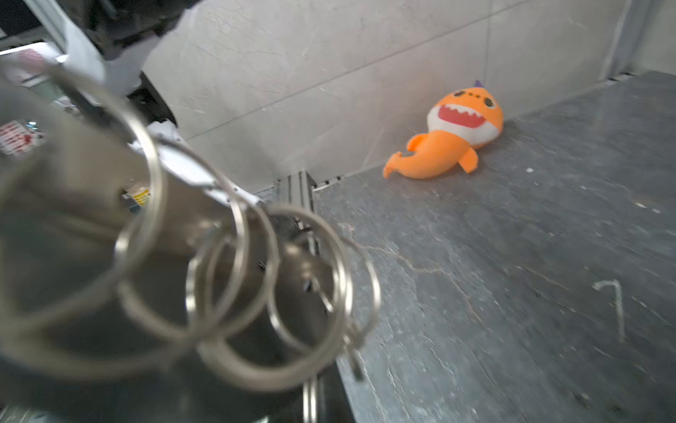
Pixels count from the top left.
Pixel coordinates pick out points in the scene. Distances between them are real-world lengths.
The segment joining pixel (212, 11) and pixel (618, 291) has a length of 69.1 cm.
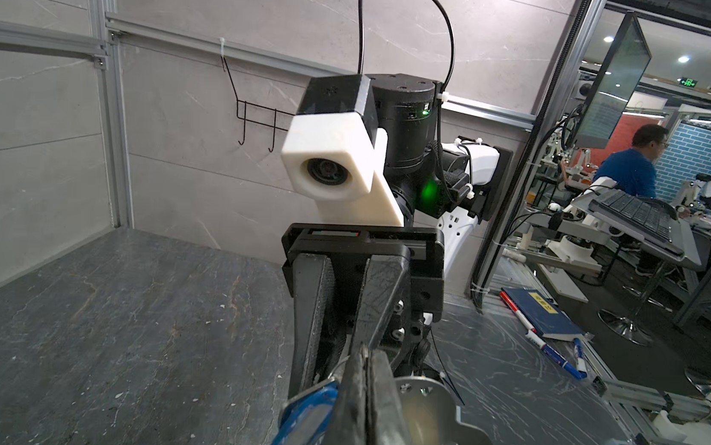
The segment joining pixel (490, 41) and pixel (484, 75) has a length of 6.5 cm.
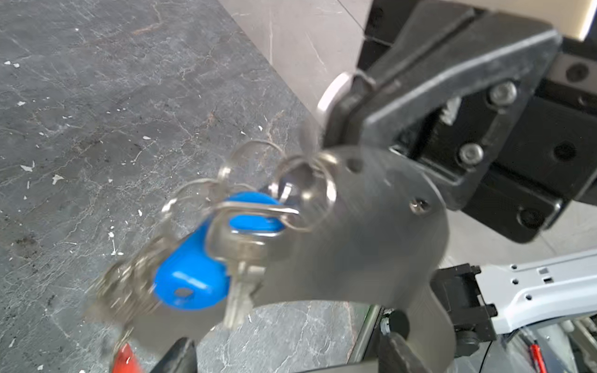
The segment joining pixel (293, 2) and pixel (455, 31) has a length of 68.5 cm.
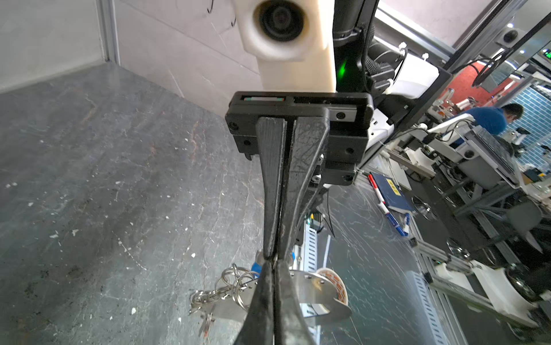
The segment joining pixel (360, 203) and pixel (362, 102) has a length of 67.5 cm.
